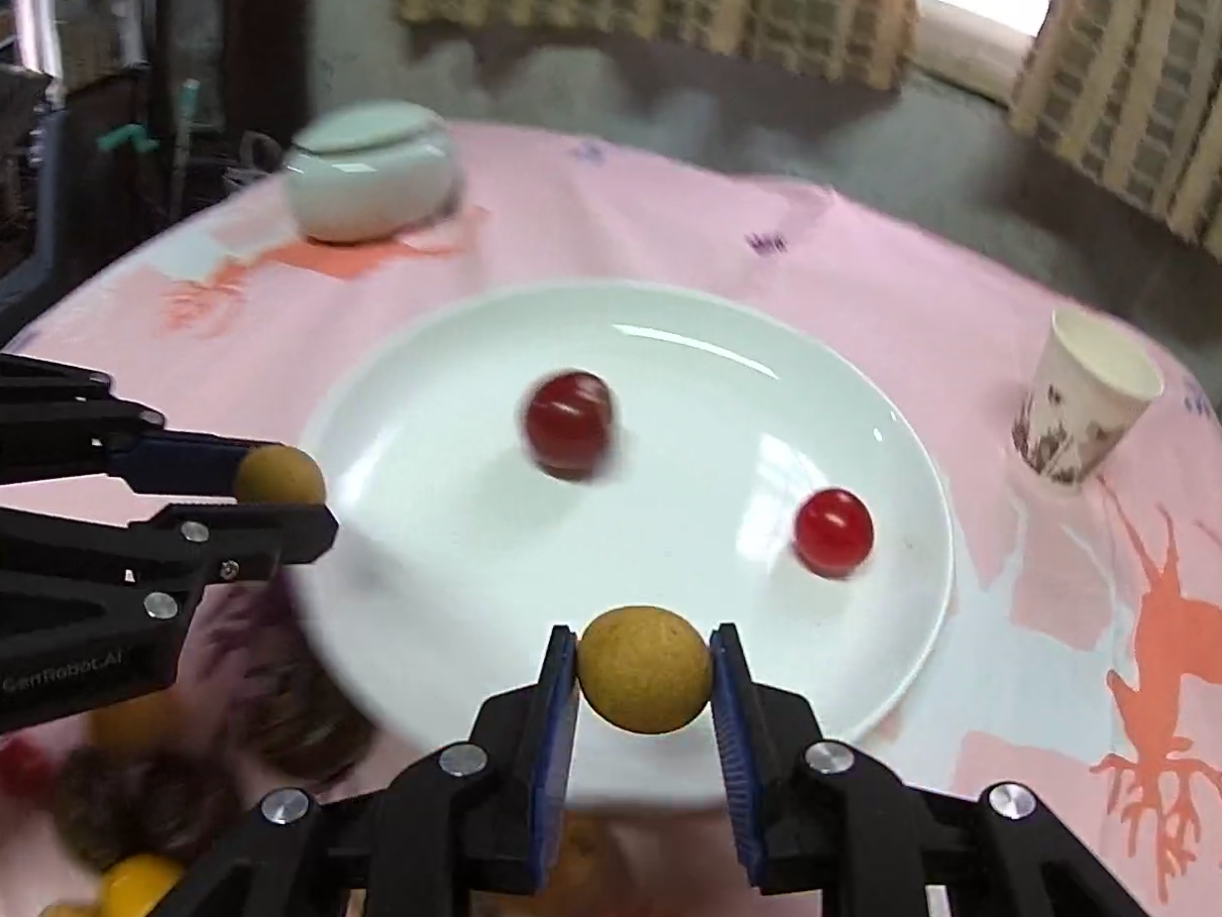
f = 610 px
depth of the small yellow-green round fruit at (x=642, y=658) ... 10 cm.
the cherry tomato at (x=834, y=533) observed depth ... 22 cm.
true width of the cherry tomato at (x=834, y=533) ... 3 cm.
